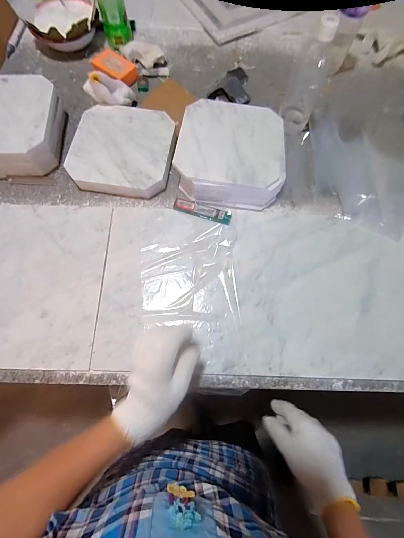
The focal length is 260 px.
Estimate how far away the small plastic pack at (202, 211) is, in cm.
51.4
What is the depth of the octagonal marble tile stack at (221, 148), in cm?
53.9
